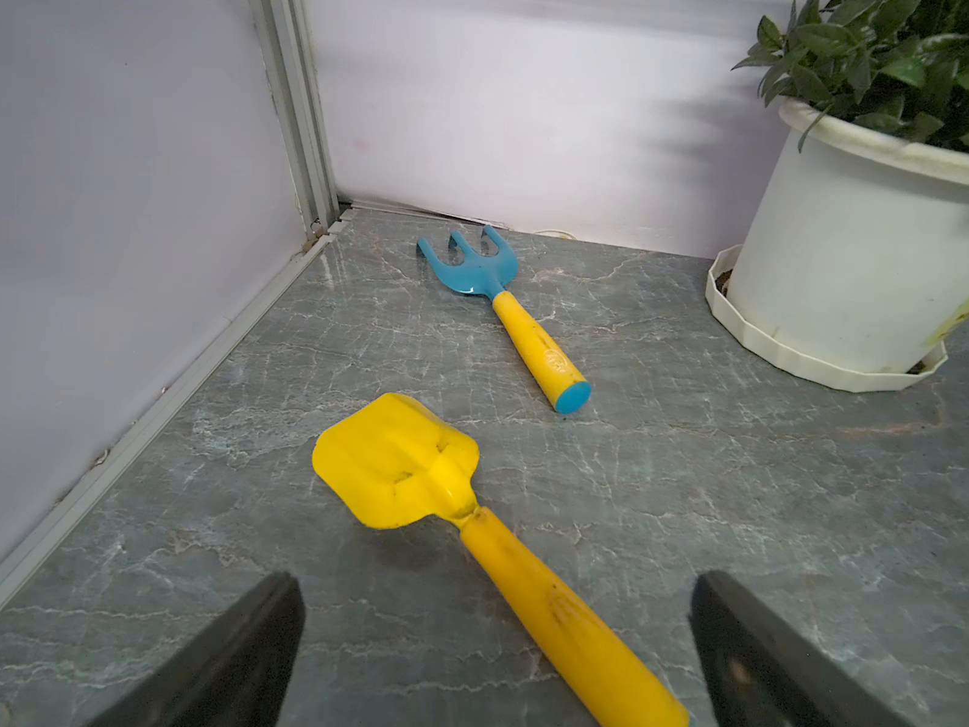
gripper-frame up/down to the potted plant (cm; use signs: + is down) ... -6.4
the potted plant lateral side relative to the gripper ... right
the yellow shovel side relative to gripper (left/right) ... left
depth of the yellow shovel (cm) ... 20.0
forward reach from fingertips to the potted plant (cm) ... 15.6
